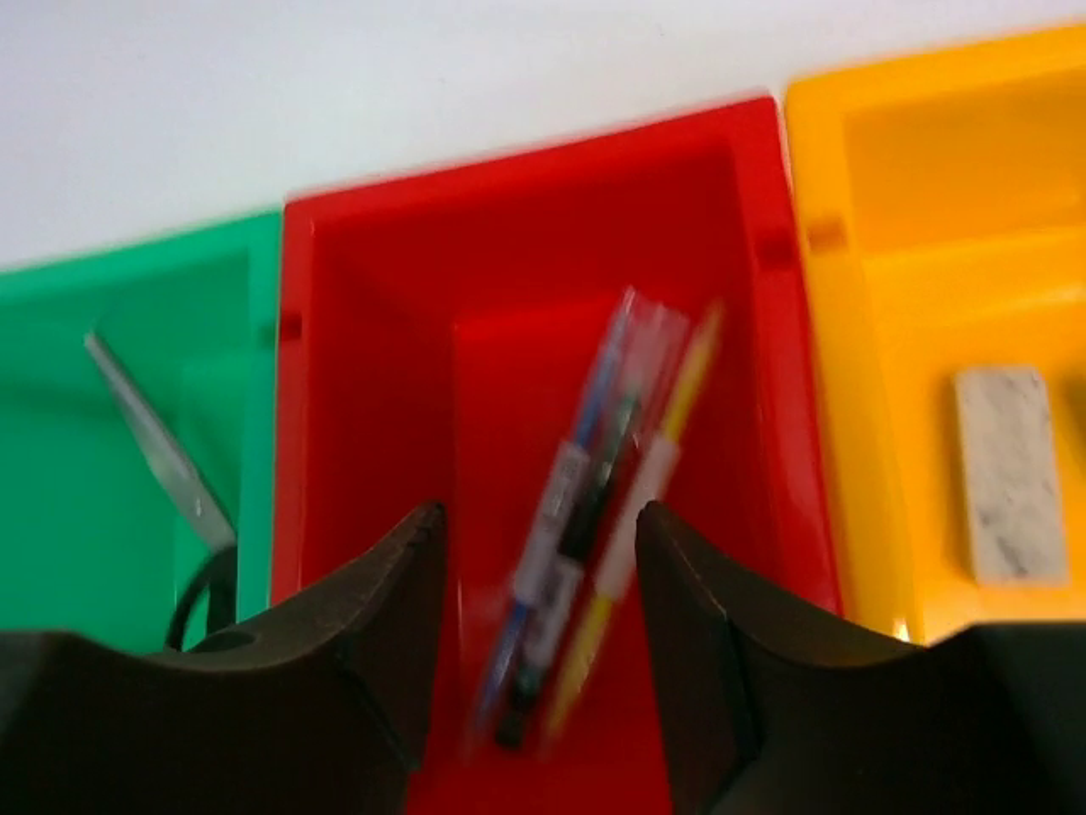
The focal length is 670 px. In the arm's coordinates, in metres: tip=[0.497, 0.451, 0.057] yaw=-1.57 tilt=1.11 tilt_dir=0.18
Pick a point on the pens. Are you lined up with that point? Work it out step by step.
Pens: at (548, 613)
Where the gripper would land if it went straight down: (602, 529)
Offset right in the image ≈ -0.017 m
Offset up in the image ≈ -0.024 m
Image right, in the arm's axes = (cos(yaw), sin(yaw)) = (cos(-1.57), sin(-1.57)) = (0.001, -1.000)
Image up, in the arm's axes = (-sin(yaw), cos(yaw)) = (1.000, 0.001)
Move = offset right × image right + offset up × image up = -0.017 × (0.001, -1.000) + (-0.024) × (1.000, 0.001) = (-0.024, 0.017) m
Goal = tip + move = (0.497, 0.451) + (-0.024, 0.017) = (0.473, 0.468) m
Distance to move = √((-0.024)² + 0.017²) = 0.029 m
Lined up (within 0.02 m)? 0.029 ≥ 0.02, so no
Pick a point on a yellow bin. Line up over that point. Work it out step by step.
Yellow bin: at (915, 102)
Where the gripper would land if it went straight down: (602, 529)
Offset right in the image ≈ 0.081 m
Offset up in the image ≈ 0.073 m
Image right, in the arm's axes = (cos(yaw), sin(yaw)) = (cos(-1.57), sin(-1.57)) = (0.001, -1.000)
Image up, in the arm's axes = (-sin(yaw), cos(yaw)) = (1.000, 0.001)
Move = offset right × image right + offset up × image up = 0.081 × (0.001, -1.000) + 0.073 × (1.000, 0.001) = (0.073, -0.081) m
Goal = tip + move = (0.497, 0.451) + (0.073, -0.081) = (0.570, 0.370) m
Distance to move = √(0.073² + (-0.081)²) = 0.109 m
Lined up before moving (within 0.02 m)? 0.109 ≥ 0.02, so no
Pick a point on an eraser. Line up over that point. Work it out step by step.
Eraser: at (1007, 471)
Where the gripper would land if it went straight down: (602, 529)
Offset right in the image ≈ 0.104 m
Offset up in the image ≈ 0.011 m
Image right, in the arm's axes = (cos(yaw), sin(yaw)) = (cos(-1.57), sin(-1.57)) = (0.001, -1.000)
Image up, in the arm's axes = (-sin(yaw), cos(yaw)) = (1.000, 0.001)
Move = offset right × image right + offset up × image up = 0.104 × (0.001, -1.000) + 0.011 × (1.000, 0.001) = (0.011, -0.104) m
Goal = tip + move = (0.497, 0.451) + (0.011, -0.104) = (0.508, 0.347) m
Distance to move = √(0.011² + (-0.104)²) = 0.105 m
Lined up before moving (within 0.02 m)? 0.105 ≥ 0.02, so no
